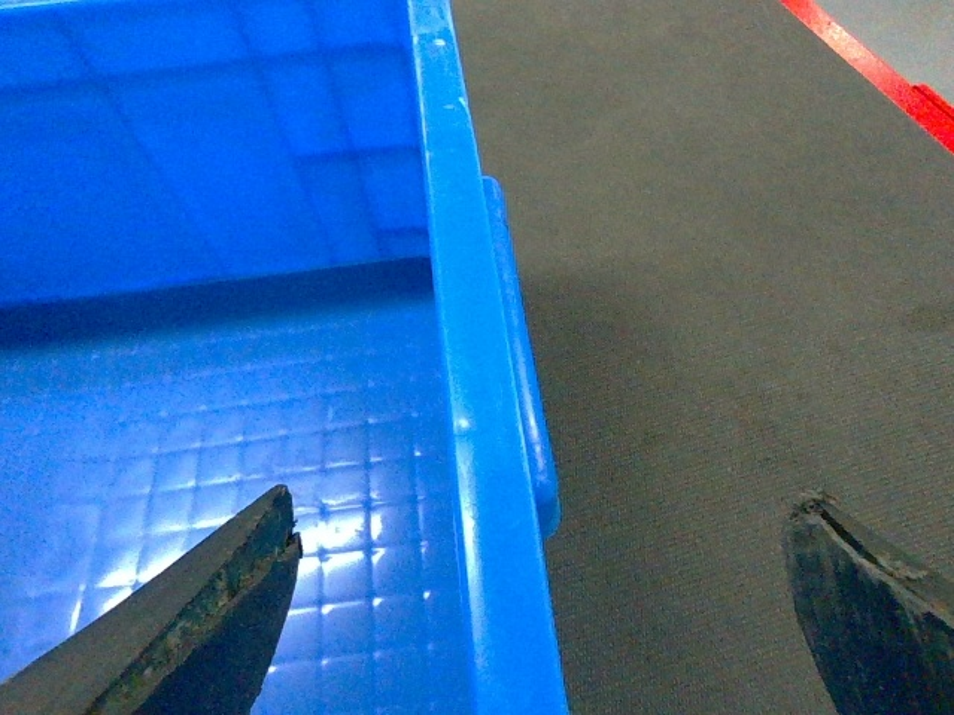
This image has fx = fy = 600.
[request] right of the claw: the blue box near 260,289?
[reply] no
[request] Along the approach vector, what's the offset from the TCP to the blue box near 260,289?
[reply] 9.8 inches
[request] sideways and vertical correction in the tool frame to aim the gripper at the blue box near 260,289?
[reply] 5.8 inches left / 2.5 inches down
